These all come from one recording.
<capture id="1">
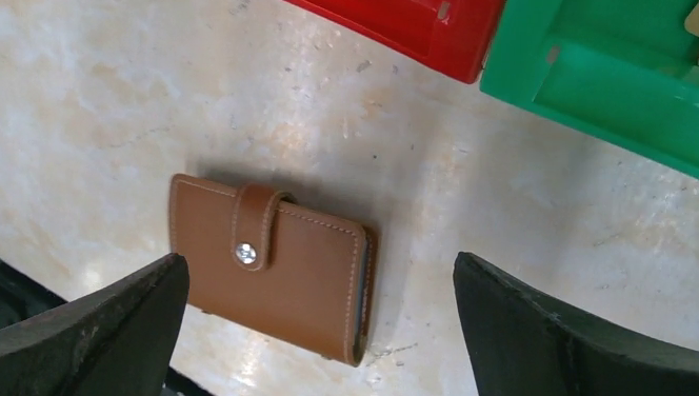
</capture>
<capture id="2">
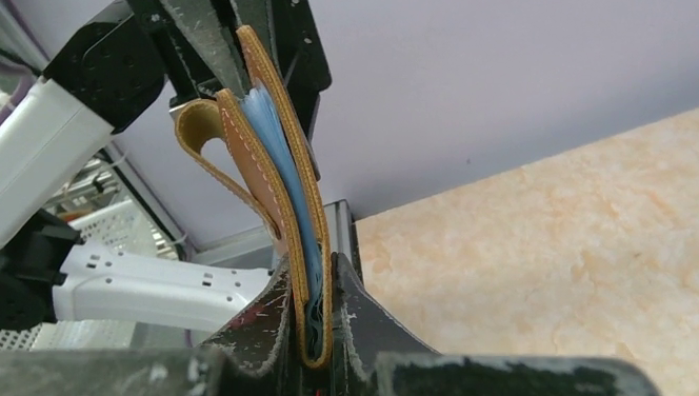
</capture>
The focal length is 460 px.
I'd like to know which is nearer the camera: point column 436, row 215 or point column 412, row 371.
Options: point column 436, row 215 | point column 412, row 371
point column 412, row 371

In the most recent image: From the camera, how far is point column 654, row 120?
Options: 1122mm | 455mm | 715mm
715mm

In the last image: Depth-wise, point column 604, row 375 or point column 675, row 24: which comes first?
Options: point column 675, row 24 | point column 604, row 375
point column 604, row 375

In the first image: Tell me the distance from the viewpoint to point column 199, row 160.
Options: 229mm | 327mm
229mm

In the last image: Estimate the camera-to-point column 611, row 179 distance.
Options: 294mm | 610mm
610mm

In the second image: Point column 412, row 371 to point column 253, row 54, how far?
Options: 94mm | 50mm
94mm

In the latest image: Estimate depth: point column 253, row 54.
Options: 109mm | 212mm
109mm

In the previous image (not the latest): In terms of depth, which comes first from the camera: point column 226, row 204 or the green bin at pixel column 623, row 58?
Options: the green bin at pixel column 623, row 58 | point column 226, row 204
the green bin at pixel column 623, row 58

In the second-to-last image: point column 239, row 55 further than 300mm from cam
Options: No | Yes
No

